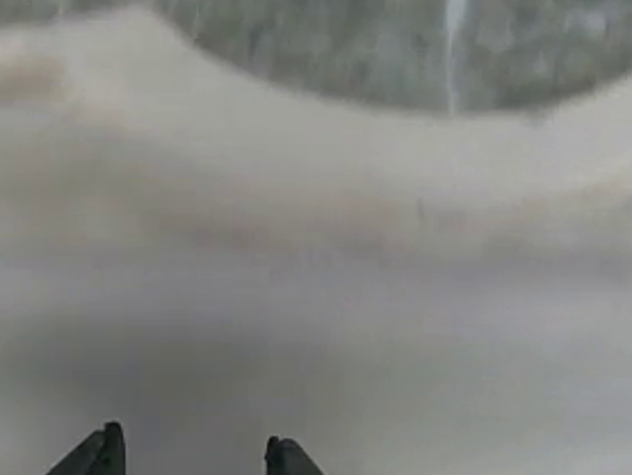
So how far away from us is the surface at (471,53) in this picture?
about 22.0 centimeters
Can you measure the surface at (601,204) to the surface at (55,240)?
about 13.3 centimeters
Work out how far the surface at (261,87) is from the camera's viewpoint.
about 20.0 centimeters
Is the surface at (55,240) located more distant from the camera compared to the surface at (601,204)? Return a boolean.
false
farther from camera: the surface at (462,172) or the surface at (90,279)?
the surface at (462,172)
